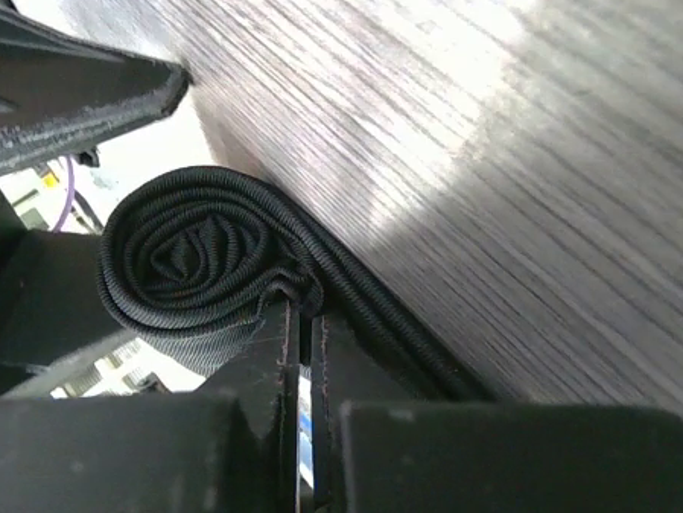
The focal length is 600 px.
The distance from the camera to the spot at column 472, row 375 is twelve centimetres.
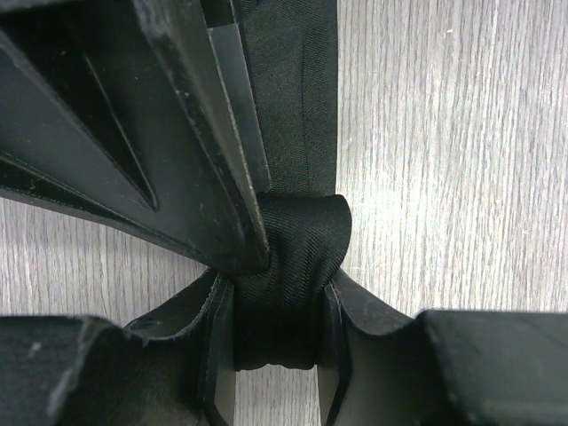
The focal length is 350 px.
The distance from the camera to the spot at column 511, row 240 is fifteen centimetres.
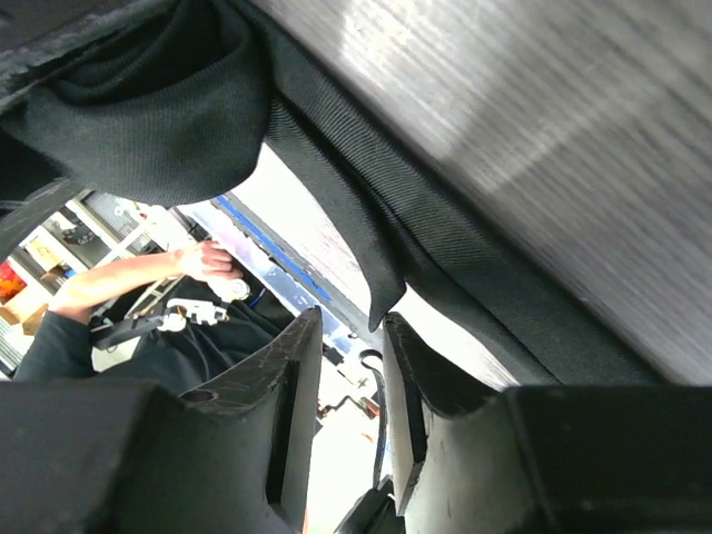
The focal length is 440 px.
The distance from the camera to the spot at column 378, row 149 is ten centimetres.
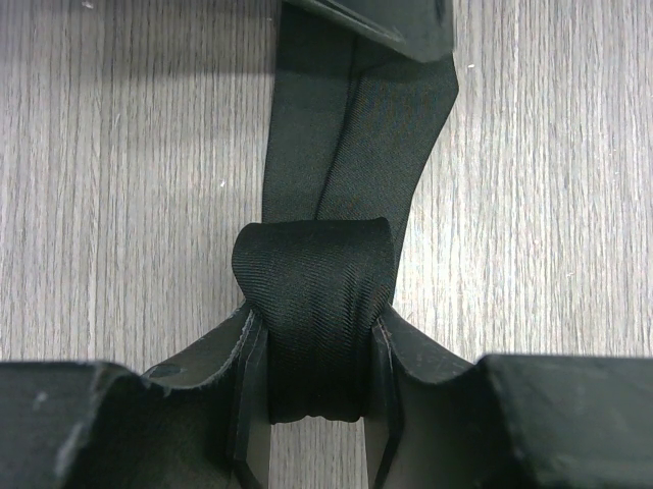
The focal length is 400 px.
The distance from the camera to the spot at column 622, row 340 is sixteen centimetres.
